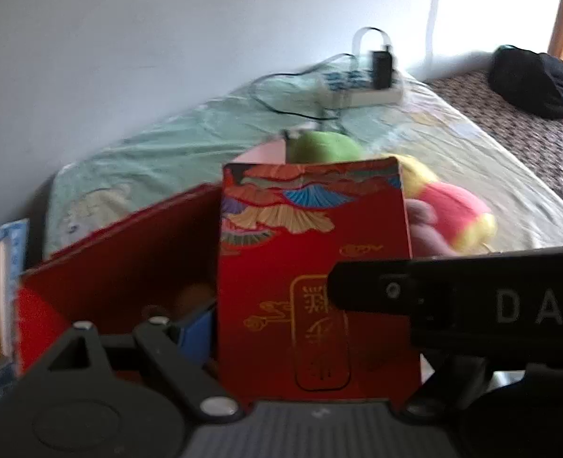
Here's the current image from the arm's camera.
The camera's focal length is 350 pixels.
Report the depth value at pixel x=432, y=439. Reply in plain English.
The camera sees pixel x=432, y=439 at a depth of 4.9 centimetres.
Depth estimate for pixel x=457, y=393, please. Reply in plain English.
The range from the camera to pixel x=457, y=393 is 6.2 centimetres.
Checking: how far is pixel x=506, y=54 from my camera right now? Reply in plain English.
Pixel x=506, y=54 lies at roughly 75.2 centimetres from the camera.
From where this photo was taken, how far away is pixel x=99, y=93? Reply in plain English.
Pixel x=99, y=93 appears at a camera distance of 56.7 centimetres.
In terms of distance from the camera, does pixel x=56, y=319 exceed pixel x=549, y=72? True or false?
False.
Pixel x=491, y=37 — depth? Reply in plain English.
Pixel x=491, y=37 has a depth from the camera of 80.7 centimetres.
